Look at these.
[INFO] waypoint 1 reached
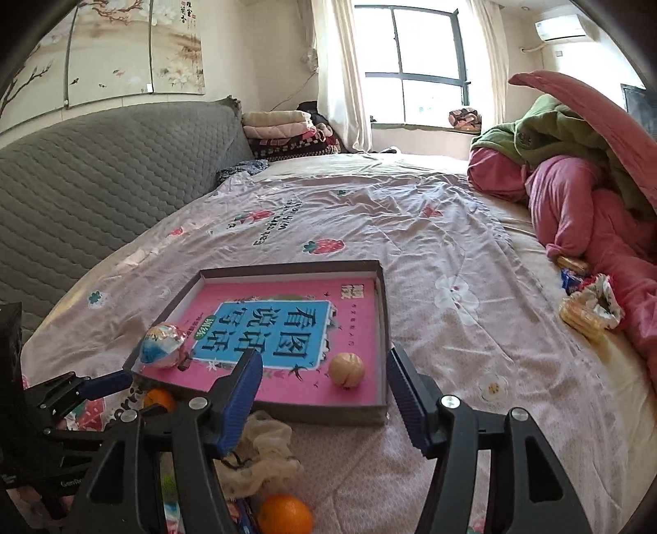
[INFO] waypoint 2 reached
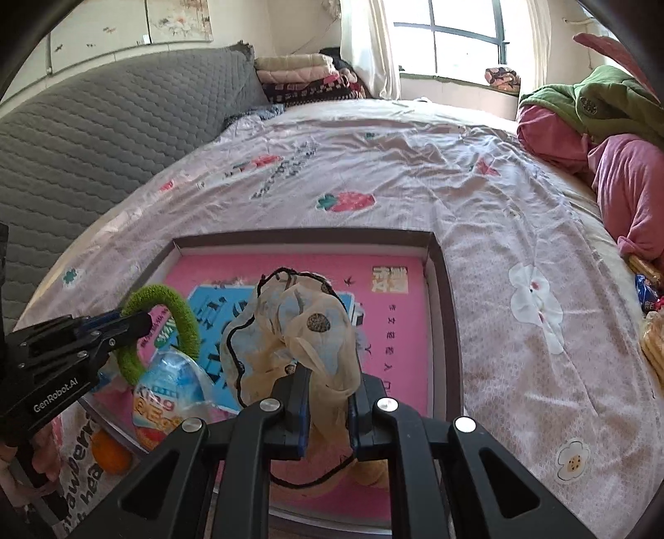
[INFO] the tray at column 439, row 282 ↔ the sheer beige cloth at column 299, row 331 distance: 13 centimetres
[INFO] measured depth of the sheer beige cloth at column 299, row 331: 10 centimetres
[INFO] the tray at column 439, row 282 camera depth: 18 centimetres
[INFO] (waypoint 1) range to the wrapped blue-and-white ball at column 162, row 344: 24 centimetres
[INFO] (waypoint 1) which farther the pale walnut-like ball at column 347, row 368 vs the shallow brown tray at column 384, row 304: The shallow brown tray
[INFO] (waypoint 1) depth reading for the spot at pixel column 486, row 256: 37 centimetres
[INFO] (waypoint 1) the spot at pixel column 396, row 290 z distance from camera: 34 centimetres
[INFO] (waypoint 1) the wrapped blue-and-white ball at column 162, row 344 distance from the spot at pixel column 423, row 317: 31 centimetres
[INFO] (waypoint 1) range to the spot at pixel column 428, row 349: 25 centimetres
